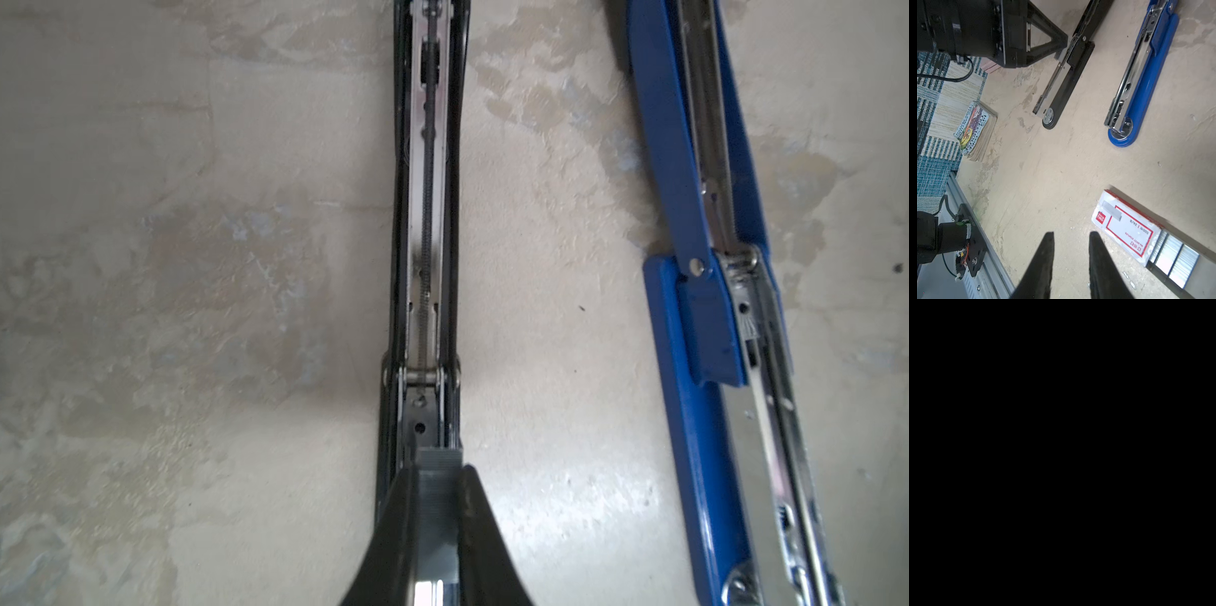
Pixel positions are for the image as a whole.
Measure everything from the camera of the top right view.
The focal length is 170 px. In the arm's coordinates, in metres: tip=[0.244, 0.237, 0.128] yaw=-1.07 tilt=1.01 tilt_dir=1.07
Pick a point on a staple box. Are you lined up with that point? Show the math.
Staple box: pixel (1124, 230)
Where the gripper would land if it went straight down: (1137, 227)
Offset right in the image: about -0.014 m
Offset up in the image: about -0.004 m
Image right, in the arm's axes = (cos(yaw), sin(yaw)) = (cos(-1.07), sin(-1.07)) = (0.480, -0.877)
Image up, in the arm's axes = (-sin(yaw), cos(yaw)) = (0.877, 0.480)
Move = offset right * image right + offset up * image up = -0.014 * (0.480, -0.877) + (-0.004) * (0.877, 0.480) = (-0.010, 0.010) m
Target = tip + move = (0.244, 0.237) + (-0.010, 0.010) = (0.234, 0.247) m
Distance to move = sqrt((-0.010)^2 + 0.010^2) = 0.014 m
Lined up (within 0.02 m)? 0.014 < 0.02, so yes
